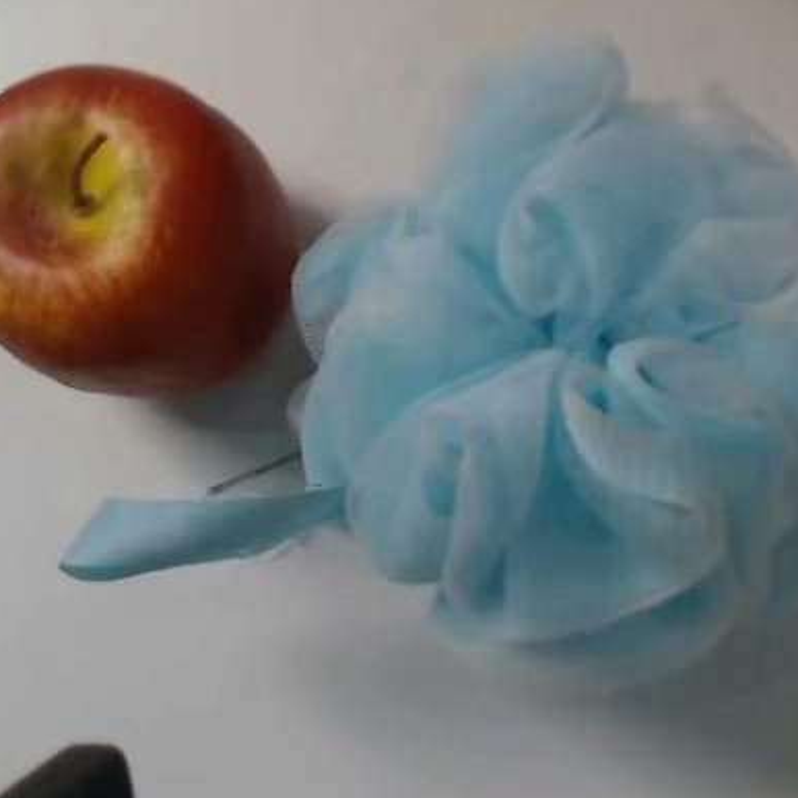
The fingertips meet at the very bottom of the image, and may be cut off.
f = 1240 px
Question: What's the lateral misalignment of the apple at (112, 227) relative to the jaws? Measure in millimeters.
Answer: Should be 108mm left.

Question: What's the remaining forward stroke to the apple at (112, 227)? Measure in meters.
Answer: The apple at (112, 227): 0.178m.

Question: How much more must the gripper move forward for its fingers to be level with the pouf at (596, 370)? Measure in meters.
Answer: Around 0.127m to go.

